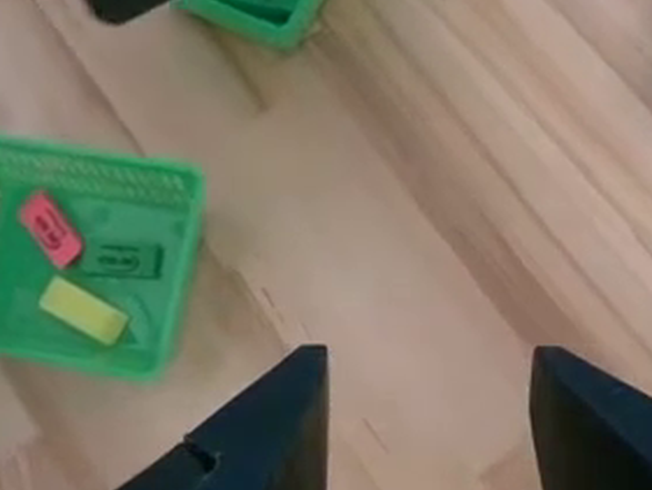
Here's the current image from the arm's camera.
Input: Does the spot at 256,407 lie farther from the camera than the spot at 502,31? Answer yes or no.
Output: No.
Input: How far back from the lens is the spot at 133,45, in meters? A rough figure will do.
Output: 0.48
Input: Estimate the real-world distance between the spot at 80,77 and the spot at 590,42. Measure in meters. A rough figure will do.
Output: 0.32
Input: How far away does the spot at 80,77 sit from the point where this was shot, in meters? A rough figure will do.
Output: 0.48
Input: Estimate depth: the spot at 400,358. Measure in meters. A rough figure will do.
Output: 0.42
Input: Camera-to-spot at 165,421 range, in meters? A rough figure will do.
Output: 0.43
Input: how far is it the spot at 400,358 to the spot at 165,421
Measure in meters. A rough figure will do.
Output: 0.14
